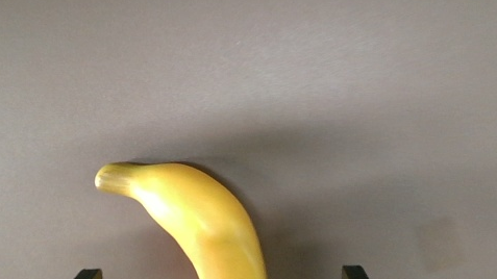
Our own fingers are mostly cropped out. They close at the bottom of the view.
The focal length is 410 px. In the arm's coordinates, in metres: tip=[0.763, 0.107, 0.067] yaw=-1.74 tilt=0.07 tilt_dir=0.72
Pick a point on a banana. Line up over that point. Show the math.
Banana: at (222, 260)
Going straight down, the gripper lands at: (235, 238)
Offset right in the image ≈ -0.006 m
Offset up in the image ≈ -0.010 m
Image right, in the arm's axes = (cos(yaw), sin(yaw)) = (cos(-1.74), sin(-1.74)) = (-0.168, -0.986)
Image up, in the arm's axes = (-sin(yaw), cos(yaw)) = (0.986, -0.168)
Move = offset right · image right + offset up · image up = -0.006 · (-0.168, -0.986) + (-0.010) · (0.986, -0.168) = (-0.009, 0.008) m
Target = tip + move = (0.763, 0.107) + (-0.009, 0.008) = (0.754, 0.115) m
Length of the move = √((-0.009)² + 0.008²) = 0.012 m
Lined up already (within 0.02 m)? 0.012 < 0.02, so yes
